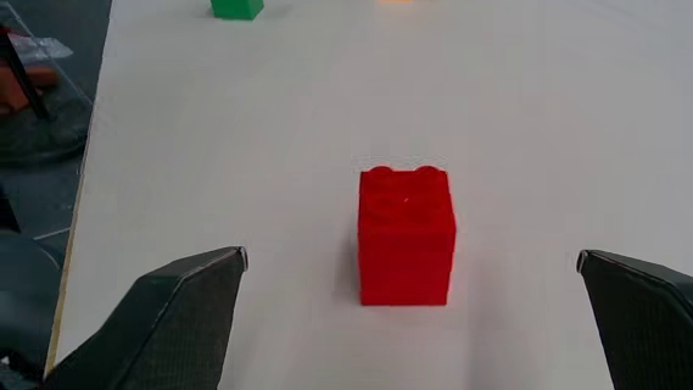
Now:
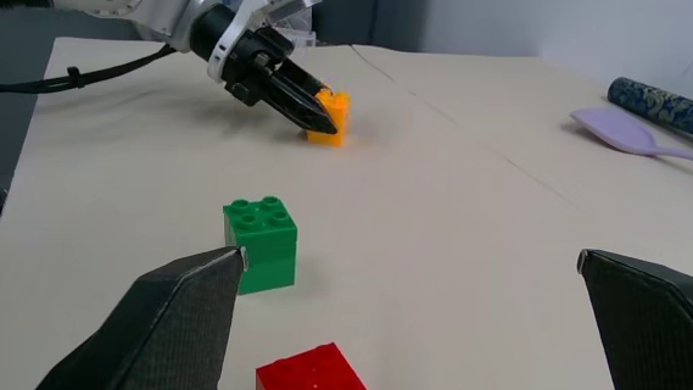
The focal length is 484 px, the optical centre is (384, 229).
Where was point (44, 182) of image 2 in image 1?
[129, 54]
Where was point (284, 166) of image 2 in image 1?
[352, 23]
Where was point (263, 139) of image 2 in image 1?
[330, 0]
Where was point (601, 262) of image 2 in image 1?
on the gripper
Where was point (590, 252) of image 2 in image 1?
on the gripper
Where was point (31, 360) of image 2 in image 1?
[137, 194]
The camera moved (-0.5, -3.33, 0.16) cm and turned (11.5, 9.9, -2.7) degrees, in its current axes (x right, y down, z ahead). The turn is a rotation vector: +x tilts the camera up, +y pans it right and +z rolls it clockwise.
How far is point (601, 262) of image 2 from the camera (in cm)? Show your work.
Same point in image 1: it moves with the camera, so can't triangulate
Depth by eye: about 9.2 cm
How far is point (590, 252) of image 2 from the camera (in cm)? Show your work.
Same point in image 1: it moves with the camera, so can't triangulate
Depth by eye: about 9.8 cm
